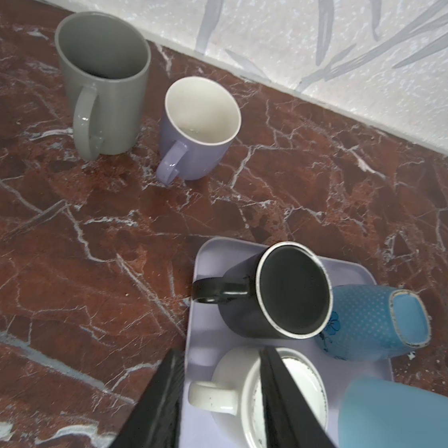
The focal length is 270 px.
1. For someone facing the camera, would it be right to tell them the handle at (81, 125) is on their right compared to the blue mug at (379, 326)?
yes
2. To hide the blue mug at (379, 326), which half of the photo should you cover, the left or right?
right
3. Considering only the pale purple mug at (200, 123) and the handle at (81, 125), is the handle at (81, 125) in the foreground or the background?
the foreground
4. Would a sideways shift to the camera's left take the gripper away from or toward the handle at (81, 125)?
toward
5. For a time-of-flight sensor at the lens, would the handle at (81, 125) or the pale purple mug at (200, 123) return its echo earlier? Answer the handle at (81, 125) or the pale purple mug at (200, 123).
the handle
